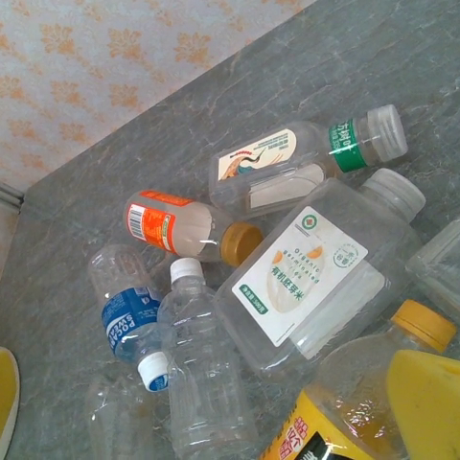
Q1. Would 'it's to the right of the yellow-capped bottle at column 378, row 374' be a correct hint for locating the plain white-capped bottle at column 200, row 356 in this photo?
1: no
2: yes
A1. 1

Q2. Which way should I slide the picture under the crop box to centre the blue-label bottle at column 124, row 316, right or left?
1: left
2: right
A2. 2

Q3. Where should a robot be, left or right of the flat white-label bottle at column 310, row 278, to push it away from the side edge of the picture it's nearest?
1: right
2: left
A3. 1

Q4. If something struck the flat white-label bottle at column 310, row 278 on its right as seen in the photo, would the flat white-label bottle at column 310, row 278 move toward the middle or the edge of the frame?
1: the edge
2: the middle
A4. 2

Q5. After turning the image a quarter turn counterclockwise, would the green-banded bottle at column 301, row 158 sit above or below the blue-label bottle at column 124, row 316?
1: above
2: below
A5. 1

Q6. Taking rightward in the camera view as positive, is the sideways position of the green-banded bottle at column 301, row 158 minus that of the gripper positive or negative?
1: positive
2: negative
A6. 1

